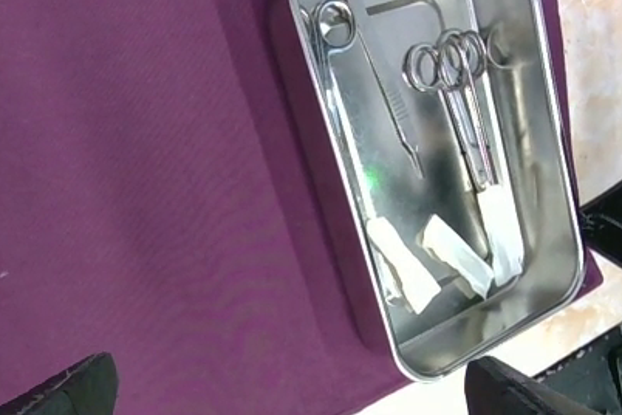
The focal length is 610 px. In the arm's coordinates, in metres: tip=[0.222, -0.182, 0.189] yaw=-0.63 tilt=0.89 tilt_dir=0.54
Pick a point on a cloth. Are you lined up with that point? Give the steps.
Cloth: pixel (44, 163)
Spot straight below the gripper: (145, 311)
Gap right in the picture ≈ -0.047 m
Gap up in the picture ≈ 0.072 m
Picture right, in the arm's axes = (cos(yaw), sin(yaw)) = (cos(-0.63), sin(-0.63)) = (0.808, -0.589)
Picture up, in the arm's axes = (-sin(yaw), cos(yaw)) = (0.589, 0.808)
Move = gap right × picture right + gap up × picture up = -0.047 × (0.808, -0.589) + 0.072 × (0.589, 0.808) = (0.004, 0.086) m
Goal = tip + move = (0.222, -0.182) + (0.004, 0.086) = (0.226, -0.096) m
Distance to move = √(0.004² + 0.086²) = 0.086 m
Lined up (within 0.02 m)? 0.086 ≥ 0.02, so no
